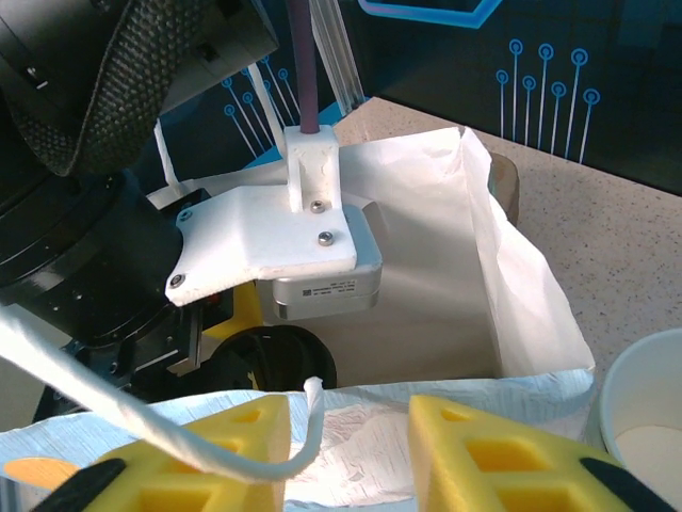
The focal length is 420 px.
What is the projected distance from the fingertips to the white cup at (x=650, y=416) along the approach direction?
That'd be 9.4 cm.
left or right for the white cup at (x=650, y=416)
Right, judging by the image.
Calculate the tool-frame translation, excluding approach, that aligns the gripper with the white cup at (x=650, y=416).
Move the gripper 16.3 cm right and 10.1 cm down.
